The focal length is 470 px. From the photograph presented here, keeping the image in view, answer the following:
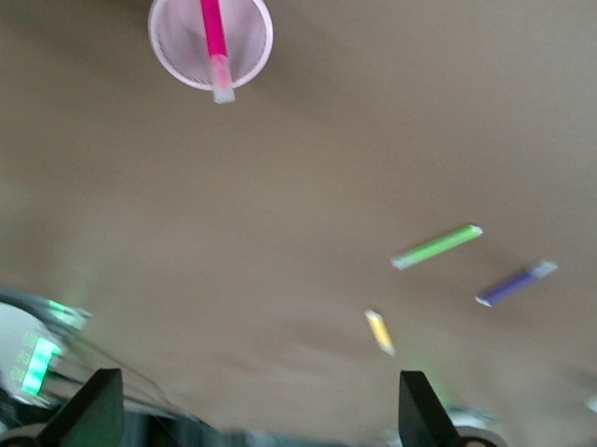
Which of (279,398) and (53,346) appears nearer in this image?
(53,346)

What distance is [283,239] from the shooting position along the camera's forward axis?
64.6cm

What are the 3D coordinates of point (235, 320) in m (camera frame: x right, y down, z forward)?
(-0.103, 0.157, 0.764)

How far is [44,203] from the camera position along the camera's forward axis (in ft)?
1.788

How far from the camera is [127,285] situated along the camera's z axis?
0.667 m

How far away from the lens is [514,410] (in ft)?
3.992

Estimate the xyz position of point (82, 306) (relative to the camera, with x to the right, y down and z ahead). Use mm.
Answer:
(-316, 121, 685)

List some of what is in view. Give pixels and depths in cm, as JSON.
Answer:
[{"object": "cup", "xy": [174, 35], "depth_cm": 38.4}, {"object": "marker", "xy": [213, 19], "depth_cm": 37.1}]

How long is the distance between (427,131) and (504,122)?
0.316 feet

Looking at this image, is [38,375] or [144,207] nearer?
[144,207]

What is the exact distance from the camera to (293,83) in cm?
48.2

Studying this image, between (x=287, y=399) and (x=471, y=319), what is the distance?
0.407m

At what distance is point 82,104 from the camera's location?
46.4 centimetres

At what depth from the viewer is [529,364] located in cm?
104.0

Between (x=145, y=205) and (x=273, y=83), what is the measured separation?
222 mm

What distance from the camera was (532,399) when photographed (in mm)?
1182

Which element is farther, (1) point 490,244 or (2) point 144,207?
(1) point 490,244

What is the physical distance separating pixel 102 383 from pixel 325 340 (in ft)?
2.405
